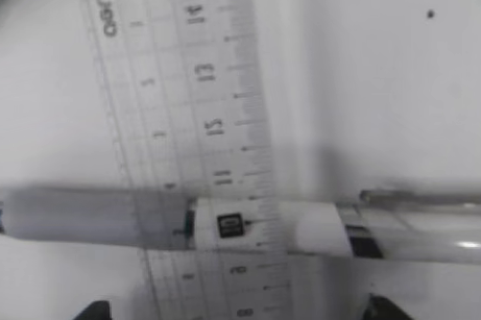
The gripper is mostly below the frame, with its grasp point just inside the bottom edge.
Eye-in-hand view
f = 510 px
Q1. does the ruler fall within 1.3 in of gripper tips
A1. No.

